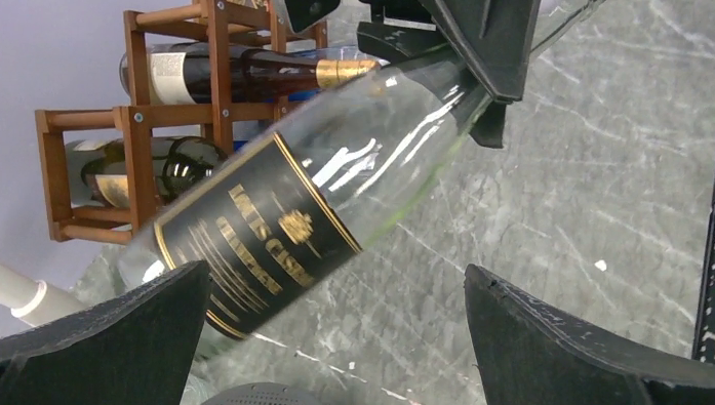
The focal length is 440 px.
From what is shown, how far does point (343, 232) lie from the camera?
0.698 feet

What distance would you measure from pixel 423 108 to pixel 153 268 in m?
0.154

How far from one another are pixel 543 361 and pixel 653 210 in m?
0.398

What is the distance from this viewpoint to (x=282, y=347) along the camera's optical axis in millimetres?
450

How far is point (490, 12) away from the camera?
221 mm

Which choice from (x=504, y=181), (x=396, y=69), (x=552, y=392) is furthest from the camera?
(x=504, y=181)

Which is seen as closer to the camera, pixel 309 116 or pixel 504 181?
pixel 309 116

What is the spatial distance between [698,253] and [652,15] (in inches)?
13.25

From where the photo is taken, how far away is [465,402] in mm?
362

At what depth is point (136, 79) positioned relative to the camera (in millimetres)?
501

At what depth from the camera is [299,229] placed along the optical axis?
0.206 m

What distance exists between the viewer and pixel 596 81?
1.709 ft

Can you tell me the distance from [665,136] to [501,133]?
301mm

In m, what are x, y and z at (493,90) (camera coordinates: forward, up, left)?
(0.211, 0.053, -0.064)

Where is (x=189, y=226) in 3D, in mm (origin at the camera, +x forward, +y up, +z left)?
(212, -11, 81)

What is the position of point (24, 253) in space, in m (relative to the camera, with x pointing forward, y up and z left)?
(0.571, -0.067, 0.439)

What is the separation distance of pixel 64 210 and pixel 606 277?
0.512m

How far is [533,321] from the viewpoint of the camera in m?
0.094

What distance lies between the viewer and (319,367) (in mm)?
423

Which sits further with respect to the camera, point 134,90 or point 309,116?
point 134,90

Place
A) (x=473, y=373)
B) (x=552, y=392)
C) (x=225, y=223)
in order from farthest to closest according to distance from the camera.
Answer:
(x=473, y=373) → (x=225, y=223) → (x=552, y=392)

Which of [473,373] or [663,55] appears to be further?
[663,55]

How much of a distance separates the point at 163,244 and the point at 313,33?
47.3 centimetres
